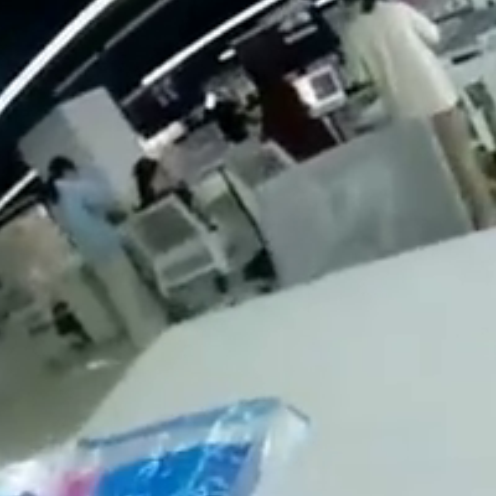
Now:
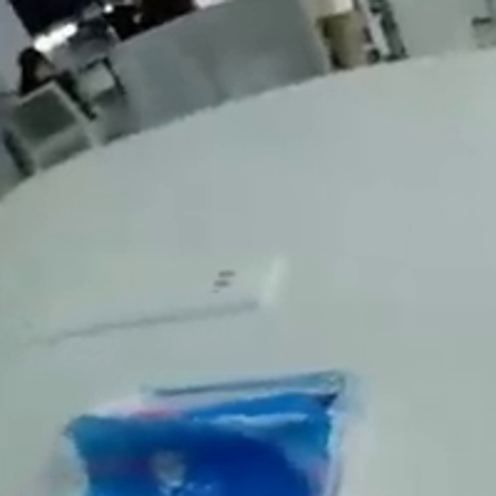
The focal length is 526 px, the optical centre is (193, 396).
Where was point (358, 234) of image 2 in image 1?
out of view
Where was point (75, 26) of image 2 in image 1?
[182, 127]
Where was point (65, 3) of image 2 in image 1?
[175, 110]
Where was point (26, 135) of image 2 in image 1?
[146, 244]
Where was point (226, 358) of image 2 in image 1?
out of view
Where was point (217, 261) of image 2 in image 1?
out of view
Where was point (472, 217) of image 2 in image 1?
out of view
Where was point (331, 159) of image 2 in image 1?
out of view
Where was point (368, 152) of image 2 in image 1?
out of view
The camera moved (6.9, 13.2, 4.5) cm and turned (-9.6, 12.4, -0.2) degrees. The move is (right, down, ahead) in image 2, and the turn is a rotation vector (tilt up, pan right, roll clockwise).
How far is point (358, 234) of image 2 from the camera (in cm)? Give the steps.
Match in image 1: out of view, so can't triangulate
Depth ≈ 34.3 cm
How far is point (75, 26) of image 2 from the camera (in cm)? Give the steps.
Match in image 1: (182, 127)
Lens distortion: too large to triangulate
Depth ≈ 281.6 cm
